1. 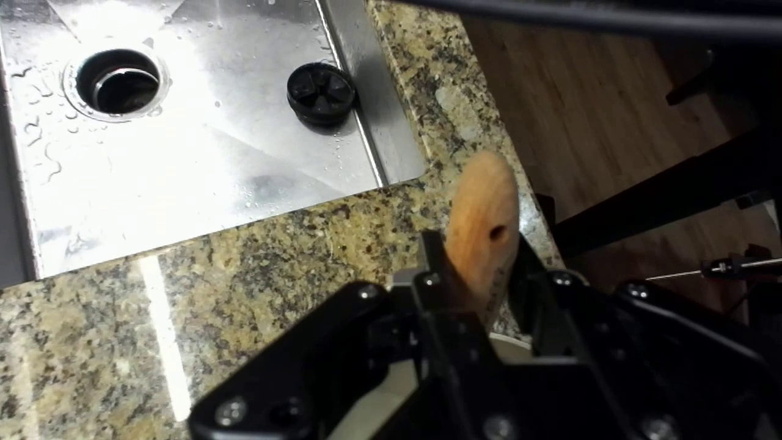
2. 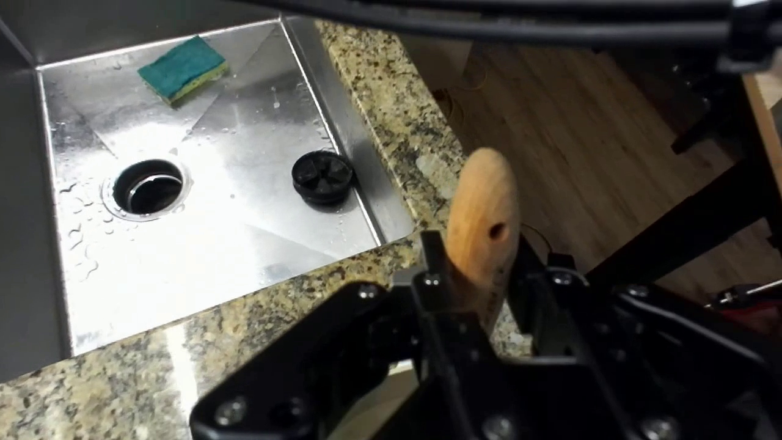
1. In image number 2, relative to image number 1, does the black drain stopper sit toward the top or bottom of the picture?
Bottom
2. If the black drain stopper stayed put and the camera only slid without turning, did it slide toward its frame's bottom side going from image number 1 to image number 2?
No
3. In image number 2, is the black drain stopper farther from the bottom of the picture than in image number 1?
No
